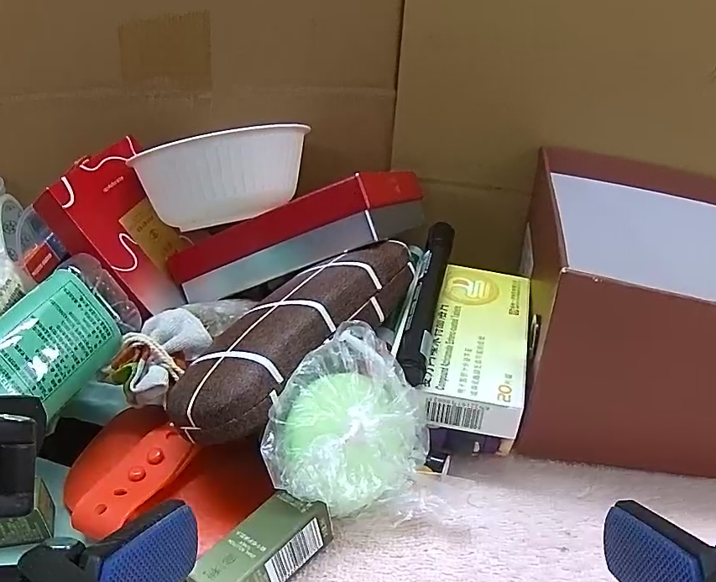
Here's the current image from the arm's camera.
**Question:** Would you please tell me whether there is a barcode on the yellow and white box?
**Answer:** Yes, the yellow and white box has a barcode on it.

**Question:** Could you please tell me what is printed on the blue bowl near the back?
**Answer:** The bowl near the back is white rather than blue, and I can't see any print on it.

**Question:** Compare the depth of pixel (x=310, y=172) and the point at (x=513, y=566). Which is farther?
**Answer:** pixel (x=310, y=172)

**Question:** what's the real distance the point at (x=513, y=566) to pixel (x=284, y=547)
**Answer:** That's roughly 3.9 inches.

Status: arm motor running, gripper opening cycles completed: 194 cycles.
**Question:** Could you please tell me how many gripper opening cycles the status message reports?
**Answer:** The status message reports 194 cycles.

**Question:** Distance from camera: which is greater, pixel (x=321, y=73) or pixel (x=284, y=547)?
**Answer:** I think pixel (x=321, y=73).

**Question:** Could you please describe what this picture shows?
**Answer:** A cluttered pile of household items, including boxes, containers and a brown case with white lines, sits on a pale pink surface in front of cardboard, with blue and black gripper tips at the lower edge.

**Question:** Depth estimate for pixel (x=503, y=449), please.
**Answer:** Estimated at 12.0 inches.

